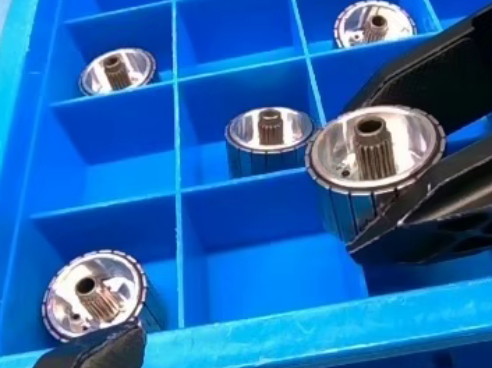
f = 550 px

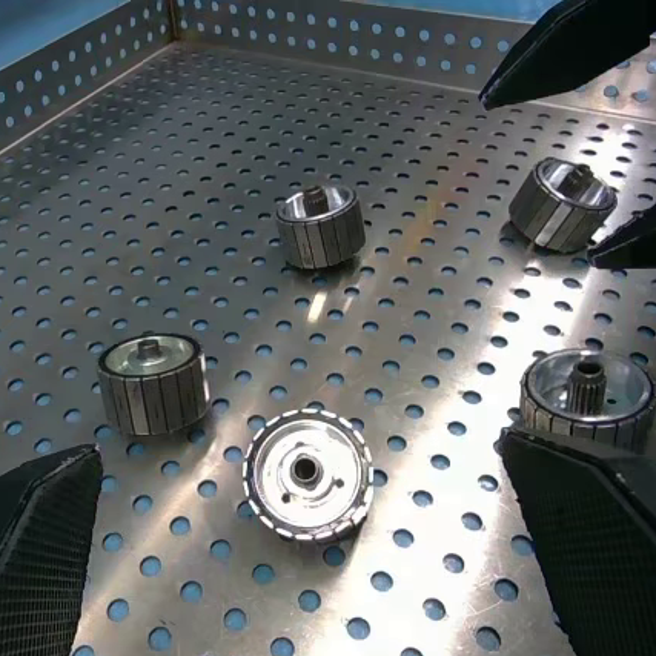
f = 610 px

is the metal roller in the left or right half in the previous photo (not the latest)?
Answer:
right
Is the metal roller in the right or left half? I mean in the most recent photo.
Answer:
left
